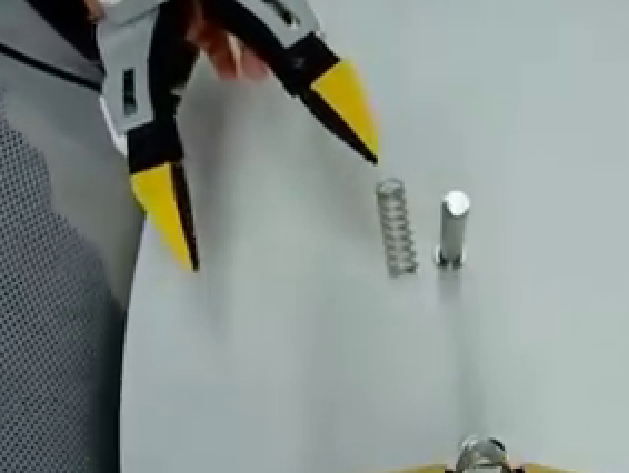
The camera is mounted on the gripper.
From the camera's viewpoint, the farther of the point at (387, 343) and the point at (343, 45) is the point at (343, 45).
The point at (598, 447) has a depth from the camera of 178 millimeters.
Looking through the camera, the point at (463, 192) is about 257 millimeters away.
